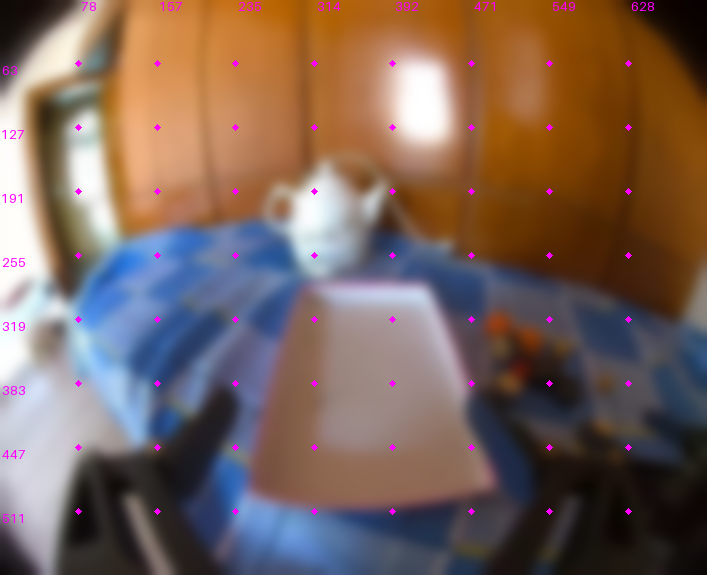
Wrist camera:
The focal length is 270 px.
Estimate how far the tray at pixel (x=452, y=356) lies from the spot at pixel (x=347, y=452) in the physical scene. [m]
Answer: approx. 0.150 metres
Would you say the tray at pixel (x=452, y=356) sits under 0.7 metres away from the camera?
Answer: yes
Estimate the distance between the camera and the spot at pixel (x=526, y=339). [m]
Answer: approx. 0.297 metres
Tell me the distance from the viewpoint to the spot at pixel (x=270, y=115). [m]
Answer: approx. 0.556 metres
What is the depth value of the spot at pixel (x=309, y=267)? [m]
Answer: approx. 0.495 metres
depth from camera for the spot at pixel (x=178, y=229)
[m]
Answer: approx. 0.788 metres
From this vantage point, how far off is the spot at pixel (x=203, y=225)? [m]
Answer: approx. 0.869 metres
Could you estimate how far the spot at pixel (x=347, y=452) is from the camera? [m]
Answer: approx. 0.217 metres
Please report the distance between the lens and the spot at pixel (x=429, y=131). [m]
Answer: approx. 0.460 metres
